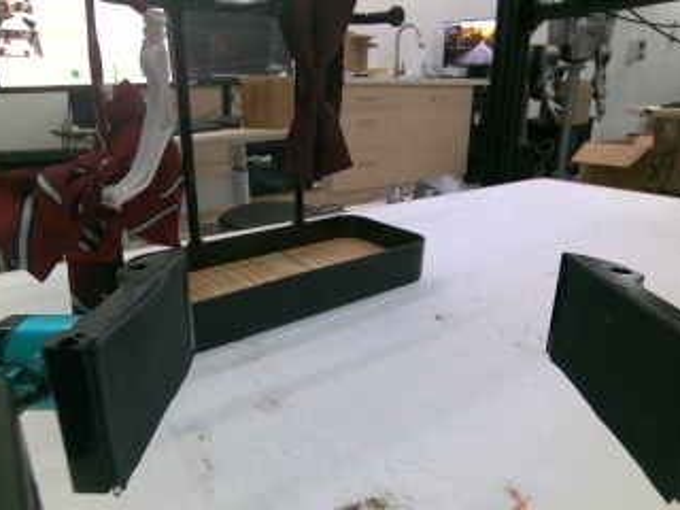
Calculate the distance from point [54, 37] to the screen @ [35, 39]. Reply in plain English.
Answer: Roughly 2.2 in in a straight line.
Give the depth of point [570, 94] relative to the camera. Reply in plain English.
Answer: Depth: 129.6 in.
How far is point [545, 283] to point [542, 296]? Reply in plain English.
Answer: roughly 1.0 in
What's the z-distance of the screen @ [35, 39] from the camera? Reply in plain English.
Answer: Roughly 53.4 in from the viewpoint.
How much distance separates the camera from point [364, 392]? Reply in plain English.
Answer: I'd estimate 8.7 in.
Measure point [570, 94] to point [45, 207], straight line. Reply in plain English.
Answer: ~146.3 in
